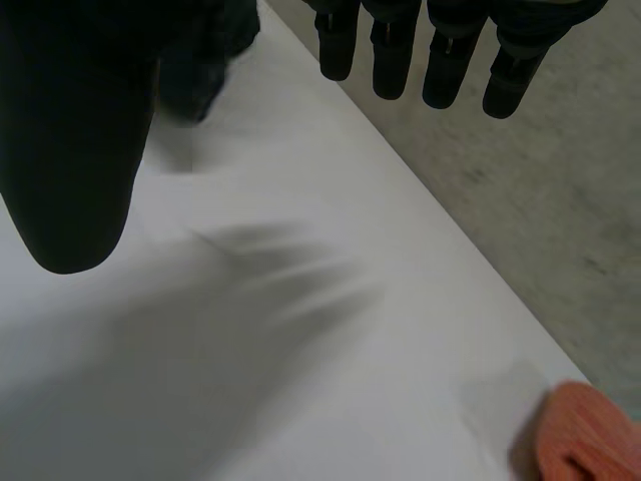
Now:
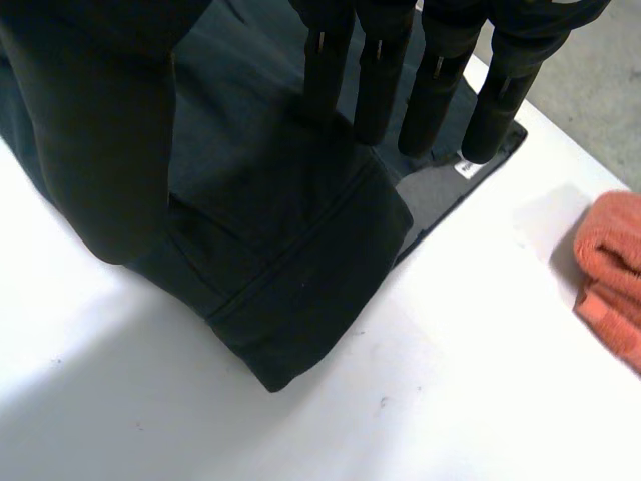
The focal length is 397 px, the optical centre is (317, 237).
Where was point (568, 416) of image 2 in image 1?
out of view
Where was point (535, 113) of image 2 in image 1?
[497, 278]
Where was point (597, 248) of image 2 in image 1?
[565, 458]
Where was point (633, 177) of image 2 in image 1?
[587, 364]
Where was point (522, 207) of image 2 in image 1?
[479, 383]
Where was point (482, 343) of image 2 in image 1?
out of view
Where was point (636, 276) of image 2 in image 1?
out of view
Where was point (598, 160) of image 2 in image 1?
[554, 339]
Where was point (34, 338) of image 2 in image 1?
out of view
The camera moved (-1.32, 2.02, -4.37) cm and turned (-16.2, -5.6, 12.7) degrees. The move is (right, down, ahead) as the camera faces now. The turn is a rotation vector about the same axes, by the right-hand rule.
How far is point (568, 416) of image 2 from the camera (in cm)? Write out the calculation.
Match in image 1: out of view, so can't triangulate
Depth by eye ≈ 23.2 cm
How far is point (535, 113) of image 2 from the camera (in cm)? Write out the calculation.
Match in image 1: (497, 278)
Lens distortion: small
Without the rotation = (497, 278) rotated by (16.2, 5.6, -12.7) degrees = (544, 116)
Parallax in x = 544 − 535 = 9 px, too small to triangulate
Depth by eye ≈ 58.6 cm
